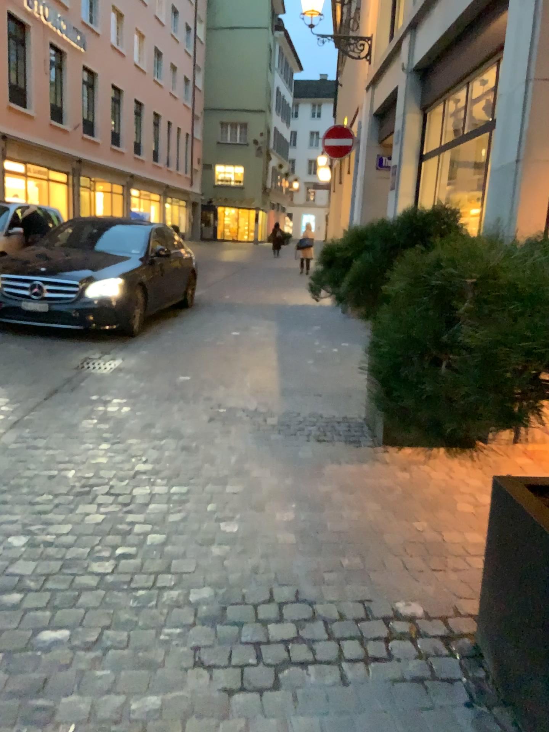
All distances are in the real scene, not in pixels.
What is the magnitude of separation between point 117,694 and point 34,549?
3.12 ft

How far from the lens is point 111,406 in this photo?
4570 mm

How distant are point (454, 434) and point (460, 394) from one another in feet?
0.71

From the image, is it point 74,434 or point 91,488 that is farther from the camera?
point 74,434

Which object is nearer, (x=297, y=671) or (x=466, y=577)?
(x=297, y=671)

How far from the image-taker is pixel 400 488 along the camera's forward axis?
3.19 meters

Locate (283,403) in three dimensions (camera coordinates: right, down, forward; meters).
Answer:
(0.07, 0.35, 4.70)

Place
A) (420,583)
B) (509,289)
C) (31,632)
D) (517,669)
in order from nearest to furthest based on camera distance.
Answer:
(509,289) → (517,669) → (31,632) → (420,583)

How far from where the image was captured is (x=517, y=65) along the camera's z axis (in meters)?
3.67

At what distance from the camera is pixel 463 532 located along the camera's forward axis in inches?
107

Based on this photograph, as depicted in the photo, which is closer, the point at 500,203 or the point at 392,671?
the point at 392,671

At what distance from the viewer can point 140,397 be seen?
15.8ft

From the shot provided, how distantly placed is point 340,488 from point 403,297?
6.34ft

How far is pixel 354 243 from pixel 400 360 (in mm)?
2476

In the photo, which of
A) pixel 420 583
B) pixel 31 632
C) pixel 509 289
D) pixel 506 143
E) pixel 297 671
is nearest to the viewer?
pixel 509 289

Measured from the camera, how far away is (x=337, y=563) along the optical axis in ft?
8.11

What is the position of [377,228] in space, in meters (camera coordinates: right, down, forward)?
(0.65, -0.80, 3.80)

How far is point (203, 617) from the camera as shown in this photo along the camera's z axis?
2.10 metres

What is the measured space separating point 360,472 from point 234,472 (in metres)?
0.70

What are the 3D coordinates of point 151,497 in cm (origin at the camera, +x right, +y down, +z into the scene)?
(-60, 69, 303)

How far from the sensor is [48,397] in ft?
15.6

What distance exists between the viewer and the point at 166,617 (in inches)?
82.4

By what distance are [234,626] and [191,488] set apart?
1148 millimetres
